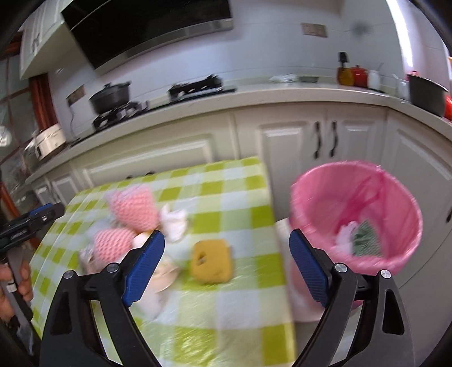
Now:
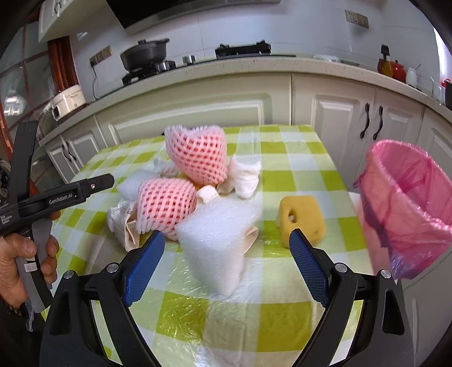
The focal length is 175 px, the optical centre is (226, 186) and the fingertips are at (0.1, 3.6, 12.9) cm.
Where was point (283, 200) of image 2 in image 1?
[196, 244]
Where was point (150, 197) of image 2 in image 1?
[100, 244]
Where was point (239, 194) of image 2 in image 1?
[168, 239]
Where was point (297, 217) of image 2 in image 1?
[206, 259]
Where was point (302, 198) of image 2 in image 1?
[213, 241]
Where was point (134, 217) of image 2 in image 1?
[93, 258]
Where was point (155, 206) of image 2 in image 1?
[103, 251]
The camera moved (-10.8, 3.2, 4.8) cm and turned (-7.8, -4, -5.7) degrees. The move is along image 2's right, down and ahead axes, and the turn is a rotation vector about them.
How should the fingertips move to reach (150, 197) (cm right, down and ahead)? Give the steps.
Match in image 1: (100, 244)
Lens distortion: too large to triangulate
Estimated depth ≈ 20.1 cm
Right of the camera ≈ -9.5 cm
Down from the camera ≈ 1.3 cm
From the fingertips = (right, down, depth) - fingertips = (-9.5, 1.3, 20.1) - (0.1, 3.6, 12.9) = (-9.6, -2.3, 7.2) cm
Would the fingertips close on that exact spot? no
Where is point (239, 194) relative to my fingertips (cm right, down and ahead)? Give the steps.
Match in image 1: (168, 239)
Lens distortion: too large to triangulate
Estimated depth ≈ 26.5 cm
Right of the camera = (x - centre x) · depth / focal length = (239 - 226) · 26.5 / 175 = 2.0 cm
Down from the camera = (y - centre y) · depth / focal length = (194 - 186) · 26.5 / 175 = 1.2 cm
From the fingertips = (right, down, depth) - fingertips = (2.0, 1.2, 26.5) - (0.1, 3.6, 12.9) = (1.9, -2.4, 13.6) cm
Would the fingertips close on that exact spot? no
